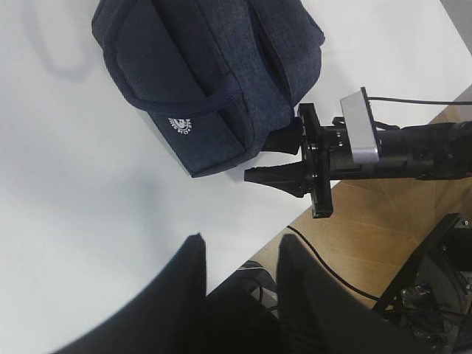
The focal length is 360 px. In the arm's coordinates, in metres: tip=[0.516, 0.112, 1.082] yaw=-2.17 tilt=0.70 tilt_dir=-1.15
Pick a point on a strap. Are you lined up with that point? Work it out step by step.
Strap: at (228, 92)
Where the gripper would land, going straight down: (123, 248)
Error right in the image ≈ 0.048 m
Error up in the image ≈ 0.123 m
Image right, in the arm's axes = (cos(yaw), sin(yaw)) = (cos(-2.17), sin(-2.17)) = (-0.564, -0.826)
Image up, in the arm's axes = (-sin(yaw), cos(yaw)) = (0.826, -0.564)
Move = error right * image right + error up * image up = 0.048 * (-0.564, -0.826) + 0.123 * (0.826, -0.564) = (0.075, -0.109) m
Goal = tip + move = (0.516, 0.112) + (0.075, -0.109) = (0.591, 0.003) m
Length of the move = sqrt(0.075^2 + (-0.109)^2) = 0.132 m
Lined up (within 0.02 m)? 0.132 >= 0.02, so no
